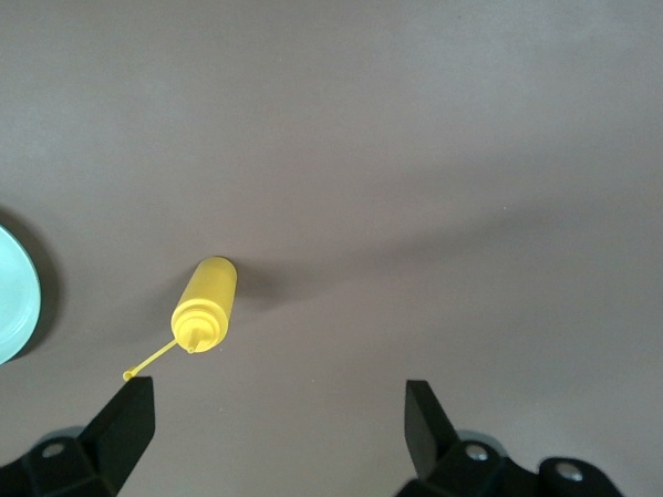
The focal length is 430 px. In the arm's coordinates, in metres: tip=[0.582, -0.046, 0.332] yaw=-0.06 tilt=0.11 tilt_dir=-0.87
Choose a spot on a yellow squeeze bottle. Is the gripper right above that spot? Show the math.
Yellow squeeze bottle: pixel (201, 313)
Where the gripper would land: (277, 229)
Offset right in the image ~ -0.064 m
Offset up in the image ~ -0.044 m
Image right, in the arm's axes = (cos(yaw), sin(yaw)) = (cos(-0.06), sin(-0.06)) = (0.998, -0.060)
Image up, in the arm's axes = (-sin(yaw), cos(yaw)) = (0.060, 0.998)
Move = offset right * image right + offset up * image up = -0.064 * (0.998, -0.060) + (-0.044) * (0.060, 0.998) = (-0.067, -0.040) m
Goal = tip + move = (0.582, -0.046) + (-0.067, -0.040) = (0.515, -0.086) m
Distance to move = sqrt((-0.067)**2 + (-0.040)**2) = 0.078 m
Lined up (within 0.02 m)? 0.078 >= 0.02, so no
